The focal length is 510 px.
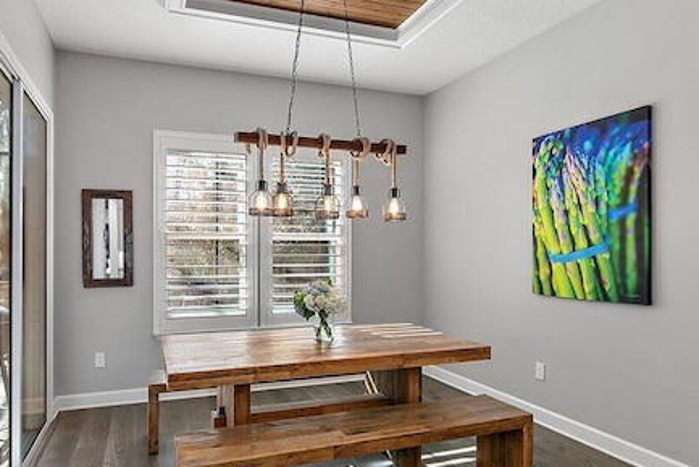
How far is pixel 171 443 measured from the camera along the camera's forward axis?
3231 millimetres

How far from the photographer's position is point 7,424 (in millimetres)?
2531

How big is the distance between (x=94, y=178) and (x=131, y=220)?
1.45 feet

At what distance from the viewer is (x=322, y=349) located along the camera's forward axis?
2.79 metres

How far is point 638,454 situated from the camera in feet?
10.1

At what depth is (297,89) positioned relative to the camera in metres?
4.81

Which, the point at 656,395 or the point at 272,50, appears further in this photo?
the point at 272,50

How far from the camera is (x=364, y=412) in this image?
269 cm

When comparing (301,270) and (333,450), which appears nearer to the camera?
(333,450)

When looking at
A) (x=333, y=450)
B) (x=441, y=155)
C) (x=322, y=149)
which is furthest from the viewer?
(x=441, y=155)

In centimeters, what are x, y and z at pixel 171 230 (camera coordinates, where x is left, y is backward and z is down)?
(154, -426, -3)

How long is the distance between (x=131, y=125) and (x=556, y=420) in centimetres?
403

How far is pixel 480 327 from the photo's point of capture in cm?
448

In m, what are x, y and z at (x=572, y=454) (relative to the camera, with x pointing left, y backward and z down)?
(-1.39, -3.22, 1.40)

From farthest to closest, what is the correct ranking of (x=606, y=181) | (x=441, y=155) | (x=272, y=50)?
(x=441, y=155) > (x=272, y=50) > (x=606, y=181)

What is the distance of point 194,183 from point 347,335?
205 centimetres

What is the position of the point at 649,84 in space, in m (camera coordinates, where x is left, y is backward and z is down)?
(-1.73, -3.12, -0.85)

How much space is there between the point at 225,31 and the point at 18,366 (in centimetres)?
261

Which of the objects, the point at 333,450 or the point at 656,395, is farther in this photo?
the point at 656,395

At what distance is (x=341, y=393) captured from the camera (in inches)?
173

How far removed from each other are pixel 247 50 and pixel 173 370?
277 cm

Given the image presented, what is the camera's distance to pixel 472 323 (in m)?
4.59

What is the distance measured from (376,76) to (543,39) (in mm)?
1471
